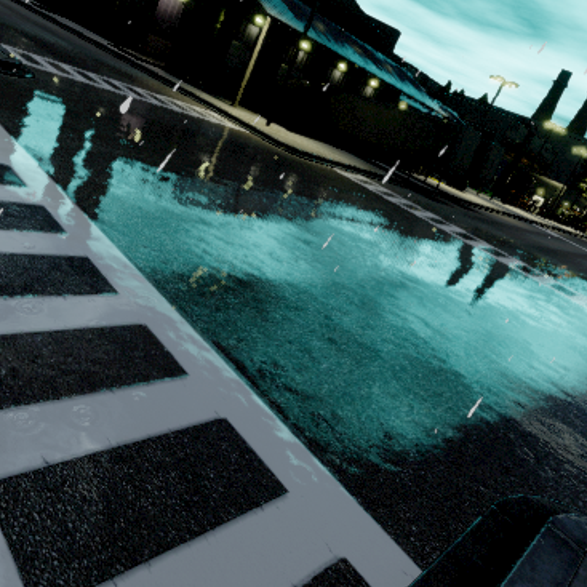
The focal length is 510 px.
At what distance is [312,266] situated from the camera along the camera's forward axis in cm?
923

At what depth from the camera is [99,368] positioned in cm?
436

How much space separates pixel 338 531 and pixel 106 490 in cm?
168

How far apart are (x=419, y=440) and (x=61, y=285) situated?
4022mm

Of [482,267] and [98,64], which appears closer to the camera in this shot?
[482,267]

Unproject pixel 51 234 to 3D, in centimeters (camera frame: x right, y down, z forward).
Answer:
(-293, -74, 610)

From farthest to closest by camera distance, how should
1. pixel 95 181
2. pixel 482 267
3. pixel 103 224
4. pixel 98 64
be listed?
pixel 98 64
pixel 482 267
pixel 95 181
pixel 103 224

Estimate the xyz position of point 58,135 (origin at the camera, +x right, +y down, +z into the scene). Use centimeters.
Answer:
(-474, -322, 995)

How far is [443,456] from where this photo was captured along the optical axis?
5.45 meters

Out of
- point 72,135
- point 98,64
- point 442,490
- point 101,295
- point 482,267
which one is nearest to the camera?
point 442,490

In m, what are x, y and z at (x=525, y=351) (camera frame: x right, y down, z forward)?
(4.43, 1.04, 10.03)

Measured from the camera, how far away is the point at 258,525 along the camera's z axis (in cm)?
367

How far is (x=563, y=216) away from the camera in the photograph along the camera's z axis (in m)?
72.6

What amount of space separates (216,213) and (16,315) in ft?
18.2

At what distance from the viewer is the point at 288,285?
7.89 metres

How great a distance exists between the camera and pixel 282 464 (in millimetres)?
4297

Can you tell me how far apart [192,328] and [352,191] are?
1537cm

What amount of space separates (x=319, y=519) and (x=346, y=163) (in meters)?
23.3

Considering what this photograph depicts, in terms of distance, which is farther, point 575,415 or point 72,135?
point 72,135

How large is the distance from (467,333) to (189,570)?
7438mm

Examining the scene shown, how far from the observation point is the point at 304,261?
9281mm

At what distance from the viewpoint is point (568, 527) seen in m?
4.72
